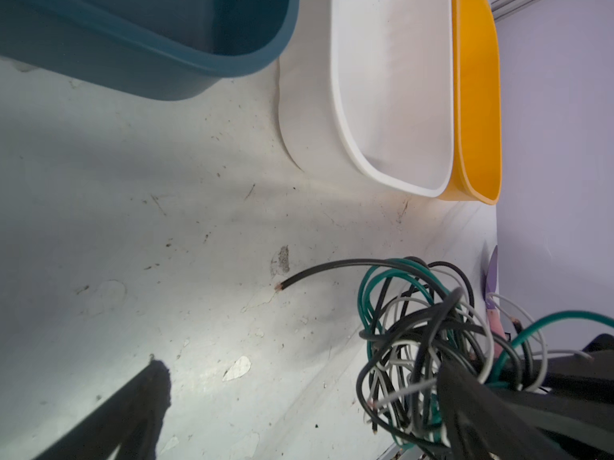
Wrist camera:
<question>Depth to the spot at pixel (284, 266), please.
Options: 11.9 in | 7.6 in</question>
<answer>7.6 in</answer>
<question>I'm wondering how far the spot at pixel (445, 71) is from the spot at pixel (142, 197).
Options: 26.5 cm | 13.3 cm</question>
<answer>26.5 cm</answer>
